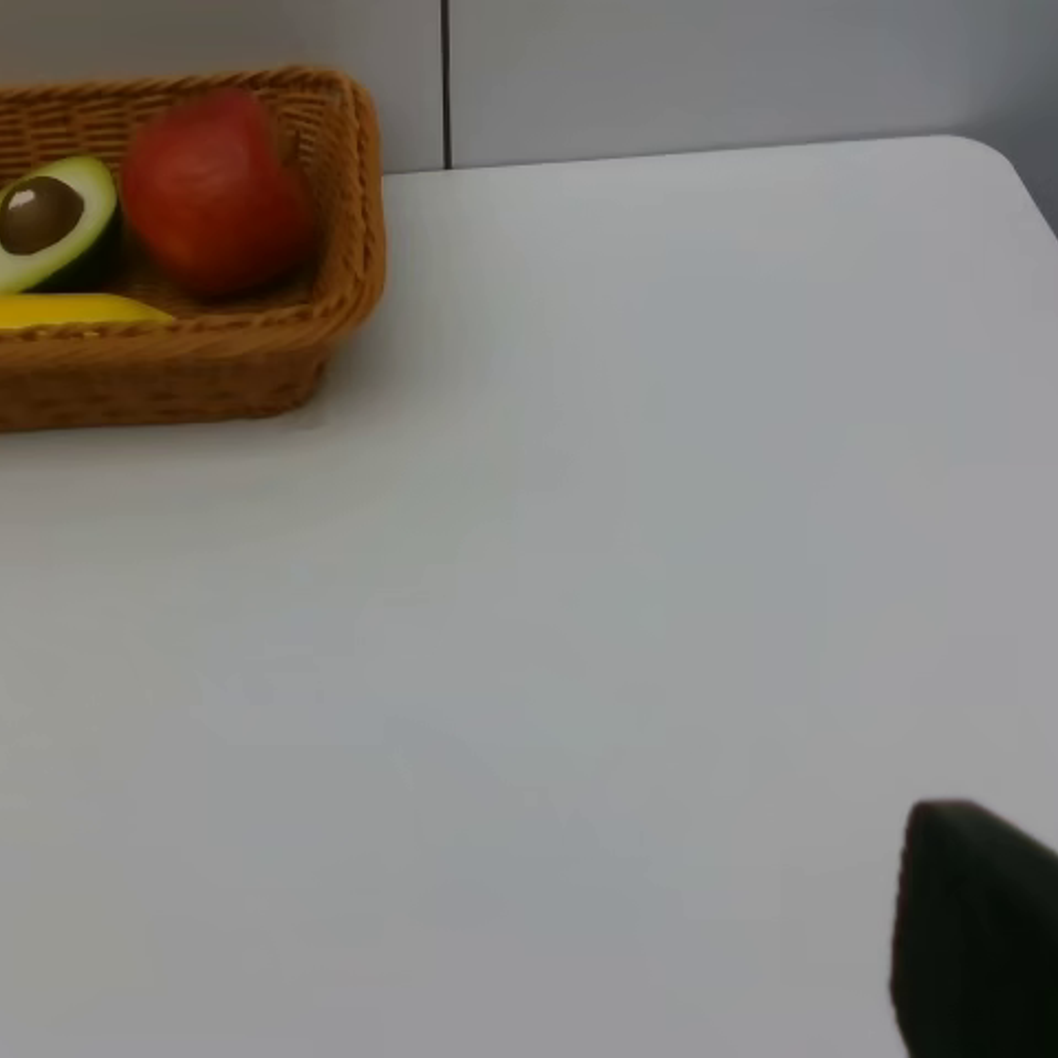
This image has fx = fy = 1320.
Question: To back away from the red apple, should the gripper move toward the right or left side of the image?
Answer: Right

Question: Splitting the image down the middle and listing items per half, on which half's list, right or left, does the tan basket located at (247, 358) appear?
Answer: Left

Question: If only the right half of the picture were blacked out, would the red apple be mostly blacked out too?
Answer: No

